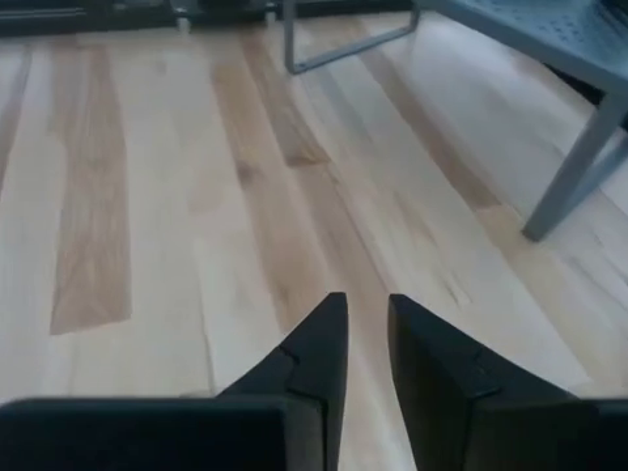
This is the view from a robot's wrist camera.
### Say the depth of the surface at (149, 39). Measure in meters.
Its depth is about 0.511 m.

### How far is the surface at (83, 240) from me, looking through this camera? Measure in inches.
Depth: 12.1 in.

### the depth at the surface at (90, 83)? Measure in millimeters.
The surface at (90, 83) sits about 443 mm away.

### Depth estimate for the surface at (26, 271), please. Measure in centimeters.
It's about 29.0 cm away.

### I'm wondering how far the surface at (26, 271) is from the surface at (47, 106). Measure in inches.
~7.9 in

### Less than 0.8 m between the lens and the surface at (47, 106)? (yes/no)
yes

